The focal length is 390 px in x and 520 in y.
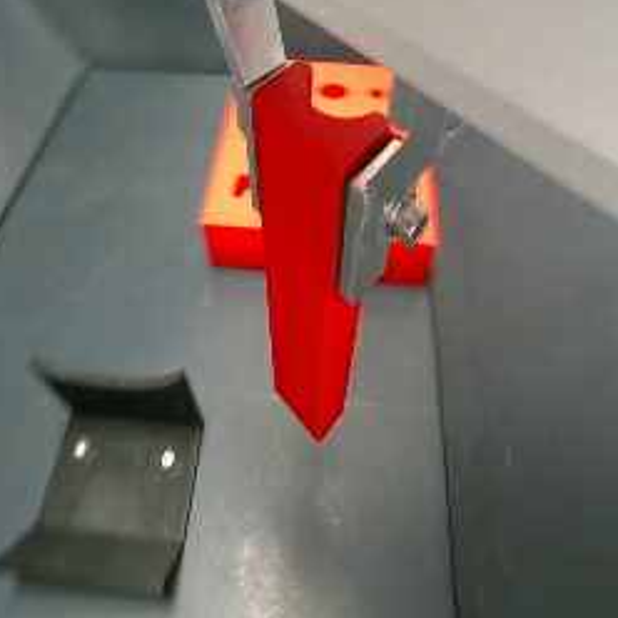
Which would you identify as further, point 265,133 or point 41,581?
point 41,581

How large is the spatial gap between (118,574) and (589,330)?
13.72 inches

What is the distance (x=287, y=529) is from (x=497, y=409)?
17.8 centimetres

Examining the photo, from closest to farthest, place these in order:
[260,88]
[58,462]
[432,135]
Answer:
[432,135] → [260,88] → [58,462]

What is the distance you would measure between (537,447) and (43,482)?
387 millimetres

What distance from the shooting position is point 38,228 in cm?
44.3

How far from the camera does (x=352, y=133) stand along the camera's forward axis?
118 mm

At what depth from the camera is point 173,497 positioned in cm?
30.9

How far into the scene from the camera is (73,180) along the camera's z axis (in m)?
0.479

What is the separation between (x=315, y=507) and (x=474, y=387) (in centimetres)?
15.1

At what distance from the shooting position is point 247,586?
28.9 cm

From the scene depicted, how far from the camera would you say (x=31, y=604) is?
28.0 cm

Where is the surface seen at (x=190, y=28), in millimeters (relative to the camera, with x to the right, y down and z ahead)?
(-169, -302, 546)

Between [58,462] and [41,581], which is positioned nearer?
[41,581]

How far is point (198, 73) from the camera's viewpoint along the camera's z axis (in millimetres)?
584

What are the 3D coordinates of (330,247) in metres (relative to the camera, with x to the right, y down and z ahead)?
(0.007, -0.016, 0.133)

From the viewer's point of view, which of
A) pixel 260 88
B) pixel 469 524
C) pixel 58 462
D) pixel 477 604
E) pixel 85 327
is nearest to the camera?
pixel 260 88

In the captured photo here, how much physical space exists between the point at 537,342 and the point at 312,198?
0.248 metres

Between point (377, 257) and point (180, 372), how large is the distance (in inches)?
7.73

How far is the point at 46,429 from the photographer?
338 mm

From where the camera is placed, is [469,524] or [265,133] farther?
[469,524]

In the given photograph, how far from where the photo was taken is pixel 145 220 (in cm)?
45.0

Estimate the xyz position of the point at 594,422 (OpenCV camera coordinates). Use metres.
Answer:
(0.183, 0.055, 0.254)
